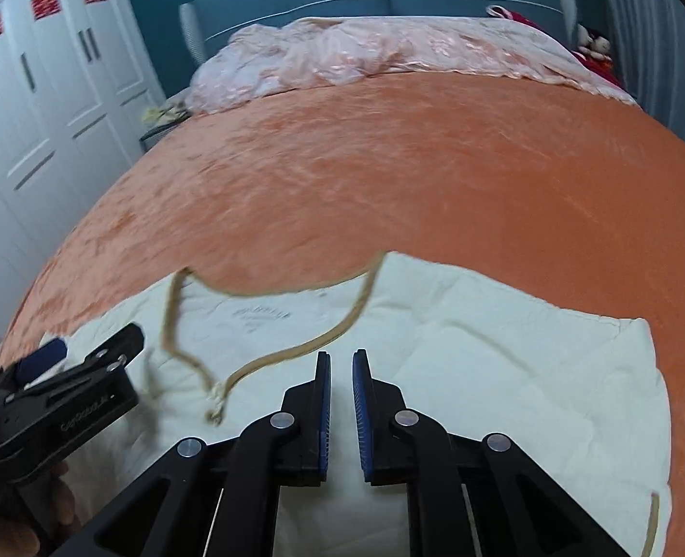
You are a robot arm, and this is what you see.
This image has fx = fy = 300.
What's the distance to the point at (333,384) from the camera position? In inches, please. 5.6 inches.
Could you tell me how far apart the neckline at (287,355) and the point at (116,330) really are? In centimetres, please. 16.3 centimetres.
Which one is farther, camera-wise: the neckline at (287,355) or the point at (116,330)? The point at (116,330).
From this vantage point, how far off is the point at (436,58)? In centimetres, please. 71.7 centimetres.
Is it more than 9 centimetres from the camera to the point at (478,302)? Yes.
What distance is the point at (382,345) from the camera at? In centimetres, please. 15.4 centimetres.
